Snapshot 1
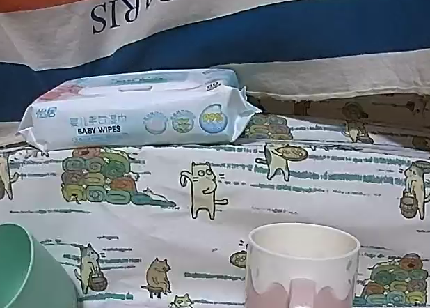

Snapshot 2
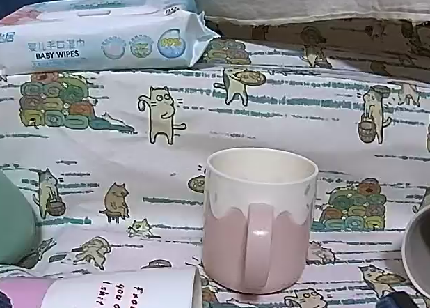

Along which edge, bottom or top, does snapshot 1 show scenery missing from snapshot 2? top
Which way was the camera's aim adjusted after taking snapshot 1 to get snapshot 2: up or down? down
